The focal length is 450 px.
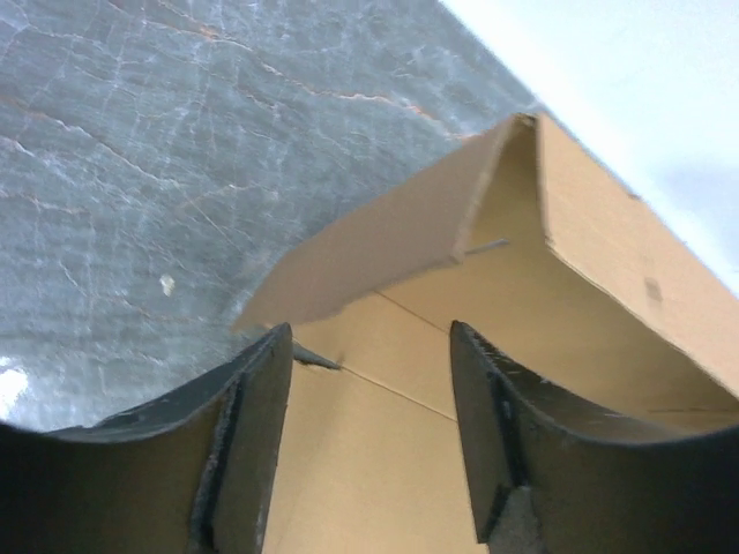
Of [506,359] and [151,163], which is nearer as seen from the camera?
[506,359]

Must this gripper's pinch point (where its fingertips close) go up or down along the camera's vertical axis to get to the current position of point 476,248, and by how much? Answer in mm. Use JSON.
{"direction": "up", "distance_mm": 34}

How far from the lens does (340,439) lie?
0.284m

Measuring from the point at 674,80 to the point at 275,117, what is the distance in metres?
0.387

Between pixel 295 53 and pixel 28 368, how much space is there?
0.800ft

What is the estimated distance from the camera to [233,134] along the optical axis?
10.86 inches

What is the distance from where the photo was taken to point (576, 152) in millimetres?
148

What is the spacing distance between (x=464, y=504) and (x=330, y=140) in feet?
0.921

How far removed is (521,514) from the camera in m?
0.080

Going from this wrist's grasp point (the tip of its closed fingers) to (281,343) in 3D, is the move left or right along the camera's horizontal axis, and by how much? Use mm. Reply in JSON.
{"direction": "left", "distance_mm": 25}

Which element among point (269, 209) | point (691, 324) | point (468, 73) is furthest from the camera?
point (468, 73)

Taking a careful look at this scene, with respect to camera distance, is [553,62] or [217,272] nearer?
[217,272]

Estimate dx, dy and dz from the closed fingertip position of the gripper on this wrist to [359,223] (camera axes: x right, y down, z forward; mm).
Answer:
(-5, -43, 43)

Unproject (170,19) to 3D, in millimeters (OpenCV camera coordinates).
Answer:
(-122, -153, 264)

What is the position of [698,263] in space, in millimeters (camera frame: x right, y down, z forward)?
(137, -6, 191)

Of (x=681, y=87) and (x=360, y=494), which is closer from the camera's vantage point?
(x=360, y=494)

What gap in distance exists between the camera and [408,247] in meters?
0.135

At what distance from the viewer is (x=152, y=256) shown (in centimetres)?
24.1

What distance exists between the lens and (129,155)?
9.53 inches

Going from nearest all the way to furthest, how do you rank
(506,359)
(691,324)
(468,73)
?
(506,359)
(691,324)
(468,73)

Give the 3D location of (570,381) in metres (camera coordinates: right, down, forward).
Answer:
(0.151, 0.081, 0.351)

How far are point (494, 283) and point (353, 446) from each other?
136 millimetres

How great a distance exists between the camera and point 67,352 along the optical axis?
0.214m

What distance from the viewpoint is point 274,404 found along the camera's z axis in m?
0.122

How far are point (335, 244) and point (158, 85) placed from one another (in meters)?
0.152

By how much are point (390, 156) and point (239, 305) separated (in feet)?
0.527

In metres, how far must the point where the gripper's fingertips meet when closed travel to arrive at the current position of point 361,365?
0.157
